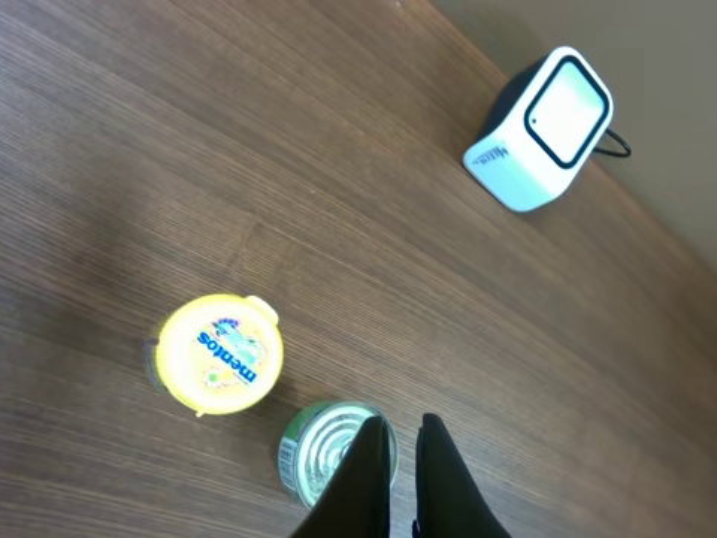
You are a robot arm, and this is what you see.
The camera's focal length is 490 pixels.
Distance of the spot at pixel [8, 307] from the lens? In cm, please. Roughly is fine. 28 cm
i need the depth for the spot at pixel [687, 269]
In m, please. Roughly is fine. 0.62 m
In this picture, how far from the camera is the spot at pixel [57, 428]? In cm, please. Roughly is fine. 28 cm
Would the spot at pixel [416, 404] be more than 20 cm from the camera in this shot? Yes
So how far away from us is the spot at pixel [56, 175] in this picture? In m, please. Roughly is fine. 0.30 m
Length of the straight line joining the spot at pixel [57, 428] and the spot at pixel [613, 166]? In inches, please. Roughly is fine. 23 in
